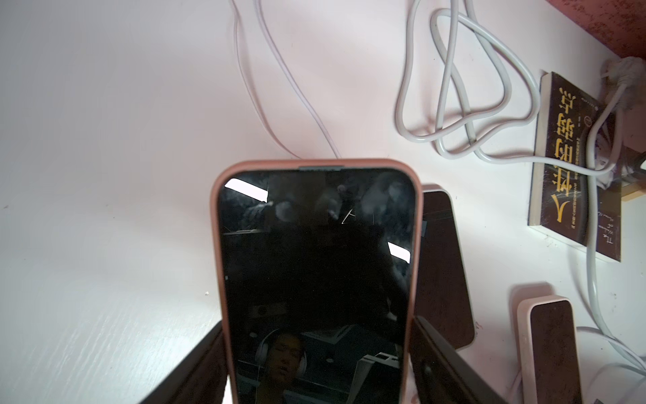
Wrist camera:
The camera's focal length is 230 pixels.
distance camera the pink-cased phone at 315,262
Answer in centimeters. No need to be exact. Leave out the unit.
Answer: 8
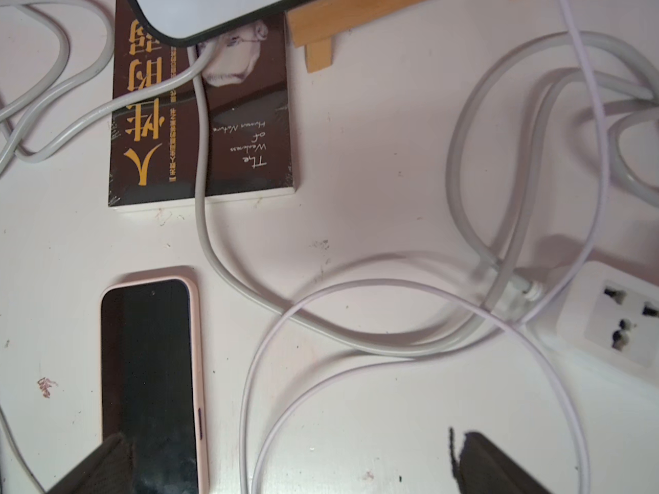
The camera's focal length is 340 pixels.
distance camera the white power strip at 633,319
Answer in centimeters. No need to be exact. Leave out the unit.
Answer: 20
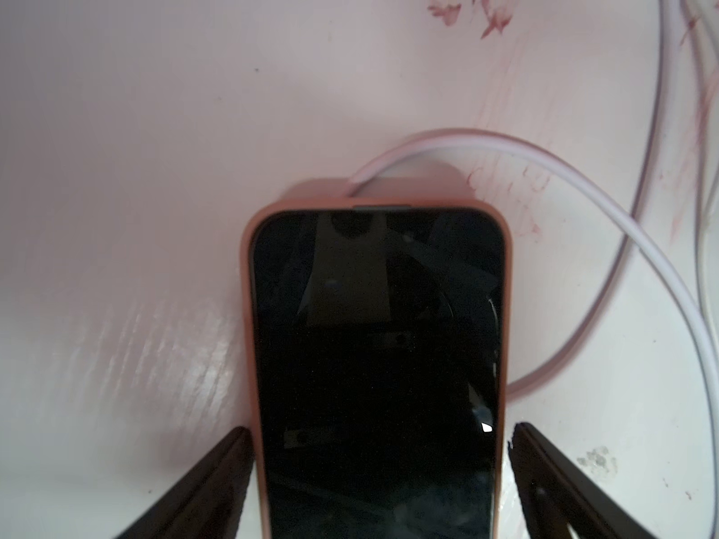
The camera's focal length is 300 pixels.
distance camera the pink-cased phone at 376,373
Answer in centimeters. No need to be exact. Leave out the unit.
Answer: 9
